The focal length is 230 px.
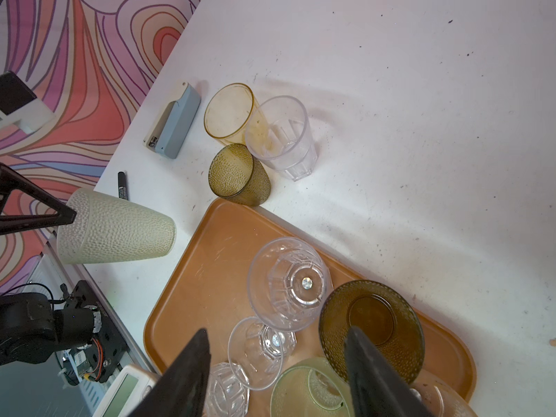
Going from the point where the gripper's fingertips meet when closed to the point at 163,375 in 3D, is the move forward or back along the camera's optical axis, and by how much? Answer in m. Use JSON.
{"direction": "back", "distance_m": 0.023}

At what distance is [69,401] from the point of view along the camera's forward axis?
415 mm

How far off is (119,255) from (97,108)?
446 millimetres

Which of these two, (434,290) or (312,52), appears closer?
(434,290)

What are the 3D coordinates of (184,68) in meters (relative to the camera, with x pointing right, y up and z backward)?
(-0.223, 0.313, -0.550)

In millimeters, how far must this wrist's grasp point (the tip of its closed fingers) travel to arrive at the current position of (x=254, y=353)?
245

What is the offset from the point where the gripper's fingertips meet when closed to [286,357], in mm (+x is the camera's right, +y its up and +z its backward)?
(13, -121, -192)

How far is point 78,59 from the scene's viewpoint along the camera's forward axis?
0.507 m

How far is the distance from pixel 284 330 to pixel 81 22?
697mm

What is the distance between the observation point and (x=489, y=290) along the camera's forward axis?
239 mm

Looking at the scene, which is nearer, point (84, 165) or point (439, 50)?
point (439, 50)

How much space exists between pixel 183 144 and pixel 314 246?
34.2 centimetres

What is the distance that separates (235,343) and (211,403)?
0.081m

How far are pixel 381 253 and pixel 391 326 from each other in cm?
7.5

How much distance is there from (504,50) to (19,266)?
3.322 ft

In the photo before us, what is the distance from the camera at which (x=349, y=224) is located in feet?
1.012

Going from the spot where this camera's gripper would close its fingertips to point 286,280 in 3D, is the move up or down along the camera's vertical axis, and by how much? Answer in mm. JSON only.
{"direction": "down", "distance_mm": 41}

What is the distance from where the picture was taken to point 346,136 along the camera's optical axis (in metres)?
0.342

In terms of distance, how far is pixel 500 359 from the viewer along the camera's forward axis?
0.223 metres

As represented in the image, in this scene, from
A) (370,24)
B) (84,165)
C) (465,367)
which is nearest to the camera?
(465,367)

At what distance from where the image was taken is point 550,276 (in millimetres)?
225

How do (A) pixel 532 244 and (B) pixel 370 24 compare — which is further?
(B) pixel 370 24

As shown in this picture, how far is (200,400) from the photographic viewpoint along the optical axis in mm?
81

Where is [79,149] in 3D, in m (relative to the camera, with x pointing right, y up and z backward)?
(-0.494, 0.137, -0.569)

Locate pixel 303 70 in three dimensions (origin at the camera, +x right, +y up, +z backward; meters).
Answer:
(0.044, 0.225, -0.406)

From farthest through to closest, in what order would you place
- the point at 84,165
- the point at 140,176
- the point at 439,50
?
the point at 84,165 → the point at 140,176 → the point at 439,50

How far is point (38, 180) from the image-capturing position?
20.99 inches
